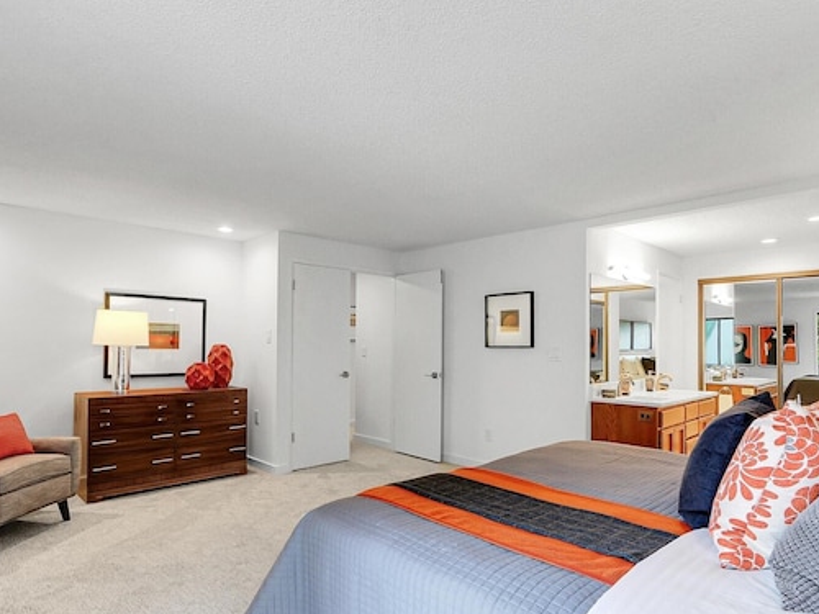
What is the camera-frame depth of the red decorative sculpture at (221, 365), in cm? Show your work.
Edge pixels: (219, 343), (221, 387)
True span parallel to the image plane ≈ 41.9 cm
Apparent span = √((221 - 219)² + (387 - 343)²) = 44 px
Focal length ≈ 520 px
Distance = focal length · true span / apparent span = 520 · 41.9 / 44 = 495.2 cm
